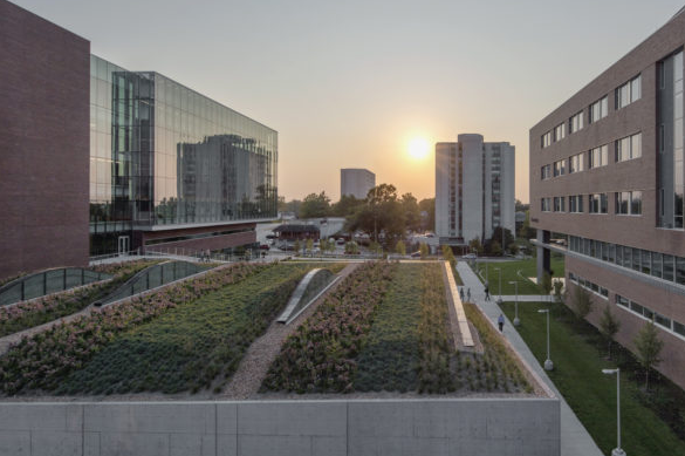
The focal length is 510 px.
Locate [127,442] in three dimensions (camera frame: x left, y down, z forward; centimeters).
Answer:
(549, 546, 1257)

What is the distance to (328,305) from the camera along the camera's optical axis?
72.6ft

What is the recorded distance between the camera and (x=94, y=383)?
14.2 m

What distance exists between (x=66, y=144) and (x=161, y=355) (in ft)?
77.0

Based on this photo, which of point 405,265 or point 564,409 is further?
point 405,265

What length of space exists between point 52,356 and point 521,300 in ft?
129

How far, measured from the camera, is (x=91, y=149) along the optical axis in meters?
38.3

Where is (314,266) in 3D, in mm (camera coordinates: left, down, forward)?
(2061, 2777, 36457)

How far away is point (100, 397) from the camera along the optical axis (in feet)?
44.7

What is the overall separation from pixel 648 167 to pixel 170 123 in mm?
35776

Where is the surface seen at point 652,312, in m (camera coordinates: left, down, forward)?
(-15.18, 4.17, 26.20)

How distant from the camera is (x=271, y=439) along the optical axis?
499 inches

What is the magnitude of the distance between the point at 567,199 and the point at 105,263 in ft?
117

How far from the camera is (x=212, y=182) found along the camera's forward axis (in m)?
51.2

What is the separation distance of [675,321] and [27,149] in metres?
35.4

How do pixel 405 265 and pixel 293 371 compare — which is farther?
pixel 405 265

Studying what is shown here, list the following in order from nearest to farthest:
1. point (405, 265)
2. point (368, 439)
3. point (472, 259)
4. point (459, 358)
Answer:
point (368, 439) → point (459, 358) → point (405, 265) → point (472, 259)

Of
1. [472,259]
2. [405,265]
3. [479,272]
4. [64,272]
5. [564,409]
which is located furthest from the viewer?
[472,259]

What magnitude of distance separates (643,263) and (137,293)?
1011 inches

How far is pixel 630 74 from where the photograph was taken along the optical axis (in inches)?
1130

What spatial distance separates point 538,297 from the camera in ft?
157

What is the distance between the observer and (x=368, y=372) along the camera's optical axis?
14.7m

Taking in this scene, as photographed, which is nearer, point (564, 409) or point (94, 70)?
point (564, 409)
